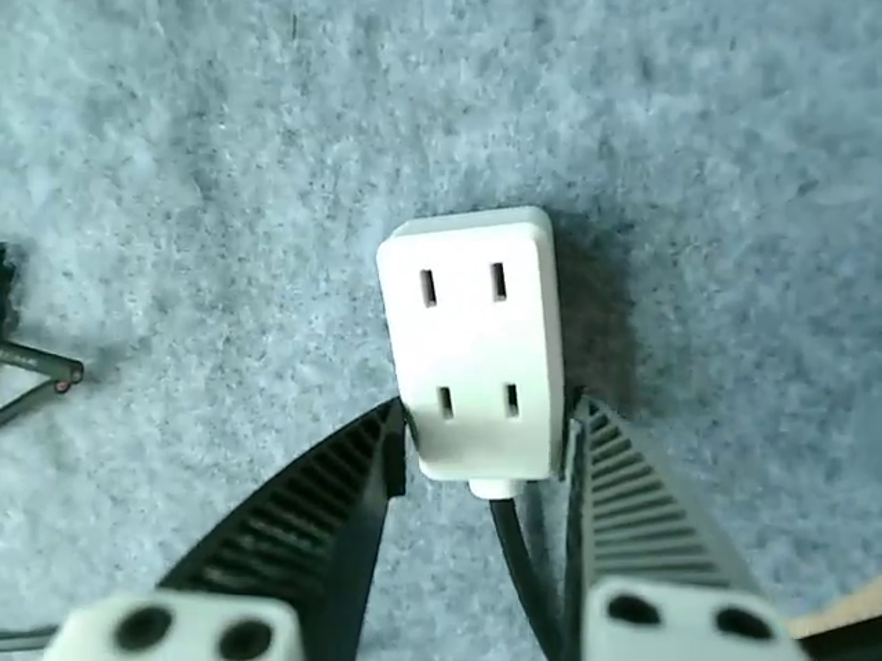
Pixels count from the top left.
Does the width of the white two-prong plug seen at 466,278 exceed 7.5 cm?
no
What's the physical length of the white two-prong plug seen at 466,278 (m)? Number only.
0.055
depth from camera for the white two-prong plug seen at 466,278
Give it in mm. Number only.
106
